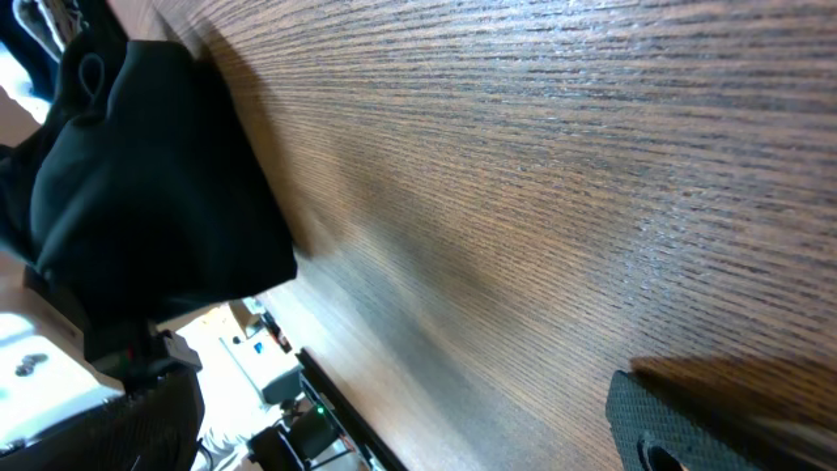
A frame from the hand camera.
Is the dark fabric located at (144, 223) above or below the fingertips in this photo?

above

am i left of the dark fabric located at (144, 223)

nope

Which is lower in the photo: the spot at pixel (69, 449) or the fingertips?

the spot at pixel (69, 449)

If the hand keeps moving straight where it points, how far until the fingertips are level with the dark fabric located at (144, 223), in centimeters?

15.2 centimeters

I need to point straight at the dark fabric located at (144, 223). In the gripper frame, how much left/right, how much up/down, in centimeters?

left: 15.8 centimeters, then down: 2.4 centimeters

